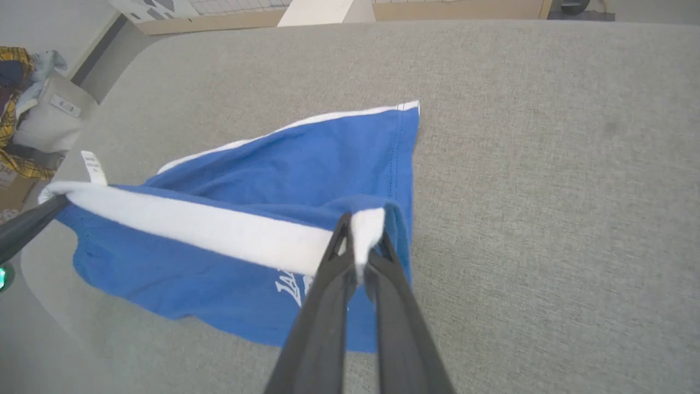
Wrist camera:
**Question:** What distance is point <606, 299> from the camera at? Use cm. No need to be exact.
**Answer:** approx. 16 cm

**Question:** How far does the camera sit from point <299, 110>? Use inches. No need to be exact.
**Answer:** approx. 11 in

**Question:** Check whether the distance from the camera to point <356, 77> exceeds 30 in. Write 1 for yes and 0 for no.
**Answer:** 0

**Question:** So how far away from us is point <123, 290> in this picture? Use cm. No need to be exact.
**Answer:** approx. 24 cm

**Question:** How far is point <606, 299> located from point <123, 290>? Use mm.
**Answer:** approx. 372 mm

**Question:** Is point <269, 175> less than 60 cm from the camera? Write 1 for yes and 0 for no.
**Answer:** 1

